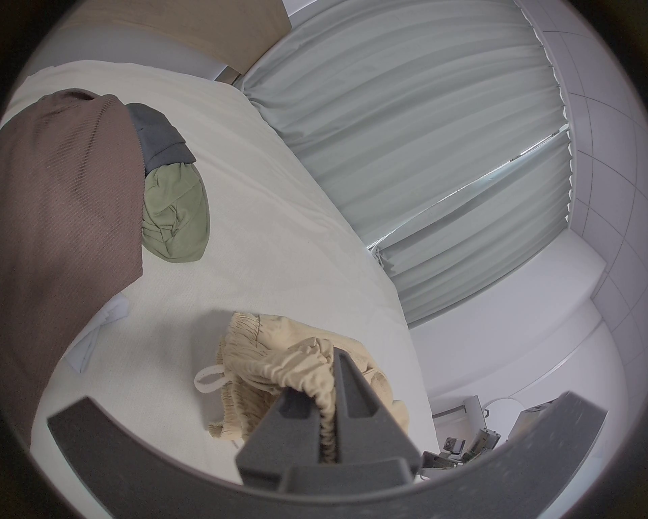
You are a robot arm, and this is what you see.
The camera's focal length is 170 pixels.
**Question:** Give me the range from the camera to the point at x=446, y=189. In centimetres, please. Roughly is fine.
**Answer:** roughly 103 centimetres

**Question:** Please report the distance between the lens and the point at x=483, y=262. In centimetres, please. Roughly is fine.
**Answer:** roughly 138 centimetres

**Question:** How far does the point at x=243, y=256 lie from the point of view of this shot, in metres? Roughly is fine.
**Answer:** roughly 0.27 metres

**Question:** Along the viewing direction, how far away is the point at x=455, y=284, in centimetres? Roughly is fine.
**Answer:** roughly 156 centimetres

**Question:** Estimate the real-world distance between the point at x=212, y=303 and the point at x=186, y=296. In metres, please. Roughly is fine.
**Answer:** roughly 0.03 metres

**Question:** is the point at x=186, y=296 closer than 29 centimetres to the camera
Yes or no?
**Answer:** yes

